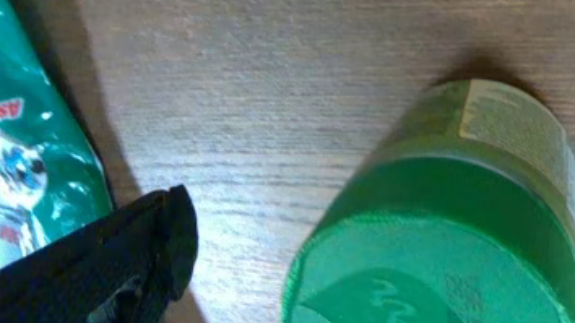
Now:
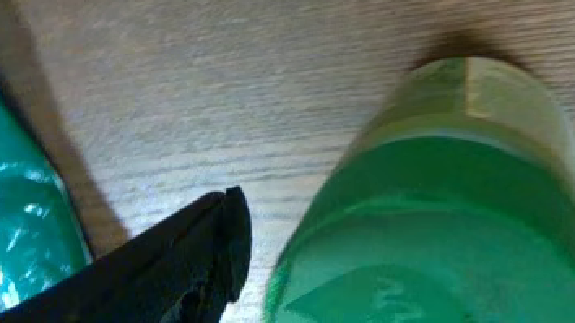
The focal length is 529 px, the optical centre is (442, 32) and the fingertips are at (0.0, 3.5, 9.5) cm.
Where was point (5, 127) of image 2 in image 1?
[59, 113]
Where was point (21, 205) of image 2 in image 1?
[67, 181]
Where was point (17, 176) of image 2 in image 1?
[65, 156]
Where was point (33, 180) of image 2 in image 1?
[78, 161]
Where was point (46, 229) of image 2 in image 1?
[84, 204]
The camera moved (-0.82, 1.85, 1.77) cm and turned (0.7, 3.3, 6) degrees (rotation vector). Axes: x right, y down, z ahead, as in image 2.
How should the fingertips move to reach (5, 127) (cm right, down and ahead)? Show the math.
Same point in image 1: (59, 113)
Lens distortion: small
Without the rotation = (59, 113) rotated by (-0.7, -3.3, -6) degrees = (21, 167)
Shift in y = 167 - 127 = 40 px
Pixels from centre = 167 - 32 = 135 px
Depth = (focal length * move down - pixels from centre * move ahead) / shift = (529 * 1.85 - 135 * 1.77) / 40 = (978.65 - 238.95) / 40 = 739.7 / 40 = 18.5 cm
Right of the camera ~ -15.5 cm
Down from the camera ~ 3.4 cm
From the fingertips = (right, down, depth) - fingertips = (-15.5, 3.4, 18.5) - (0.0, 3.5, 9.5) = (-15.5, -0.1, 9.0) cm
Between the fingers? no
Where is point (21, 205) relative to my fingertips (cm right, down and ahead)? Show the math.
Same point in image 1: (67, 181)
Lens distortion: small
Without the rotation = (67, 181) rotated by (-0.7, -3.3, -6) degrees = (37, 237)
Shift in y = 237 - 205 = 32 px
Pixels from centre = 237 - 32 = 205 px
Depth = (focal length * move down - pixels from centre * move ahead) / shift = (529 * 1.85 - 205 * 1.77) / 32 = (978.65 - 362.85) / 32 = 615.8 / 32 = 19.2 cm
Right of the camera ~ -15.5 cm
Down from the camera ~ 6.4 cm
From the fingertips = (right, down, depth) - fingertips = (-15.5, 6.4, 19.2) - (0.0, 3.5, 9.5) = (-15.5, 2.9, 9.7) cm
Between the fingers? no
